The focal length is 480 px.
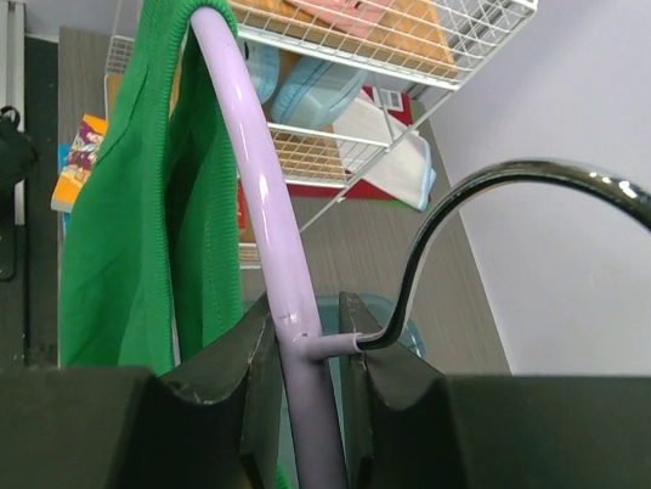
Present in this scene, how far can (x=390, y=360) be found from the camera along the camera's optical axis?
0.283 feet

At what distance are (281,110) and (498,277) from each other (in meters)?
0.61

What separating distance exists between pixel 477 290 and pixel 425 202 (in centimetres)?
18.8

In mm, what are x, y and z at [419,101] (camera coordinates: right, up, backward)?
(198, 301, -1000)

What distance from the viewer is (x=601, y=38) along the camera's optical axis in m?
0.70

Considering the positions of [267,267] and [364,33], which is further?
[364,33]

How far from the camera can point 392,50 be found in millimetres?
316

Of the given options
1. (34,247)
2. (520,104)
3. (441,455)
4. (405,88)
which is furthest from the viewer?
(405,88)

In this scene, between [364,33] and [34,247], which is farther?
[34,247]

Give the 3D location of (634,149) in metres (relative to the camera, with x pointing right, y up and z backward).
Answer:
(0.438, 0.135, -0.669)

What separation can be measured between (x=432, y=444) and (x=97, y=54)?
79.7 centimetres

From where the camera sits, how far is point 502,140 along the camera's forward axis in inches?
33.76

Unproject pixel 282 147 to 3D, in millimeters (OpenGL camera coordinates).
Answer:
(-41, 92, -450)

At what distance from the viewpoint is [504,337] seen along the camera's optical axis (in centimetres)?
86.5

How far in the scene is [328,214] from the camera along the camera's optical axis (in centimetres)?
77.9

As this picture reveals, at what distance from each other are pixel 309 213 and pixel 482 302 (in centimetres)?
36.8

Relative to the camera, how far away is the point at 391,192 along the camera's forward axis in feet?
2.81

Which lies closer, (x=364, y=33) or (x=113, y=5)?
(x=364, y=33)

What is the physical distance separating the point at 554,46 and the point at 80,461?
0.89 metres

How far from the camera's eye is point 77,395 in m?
0.03

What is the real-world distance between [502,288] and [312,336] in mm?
825

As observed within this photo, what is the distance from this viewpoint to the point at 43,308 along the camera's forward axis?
526 mm

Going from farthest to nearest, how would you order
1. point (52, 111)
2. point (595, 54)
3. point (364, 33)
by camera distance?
point (595, 54) > point (52, 111) > point (364, 33)
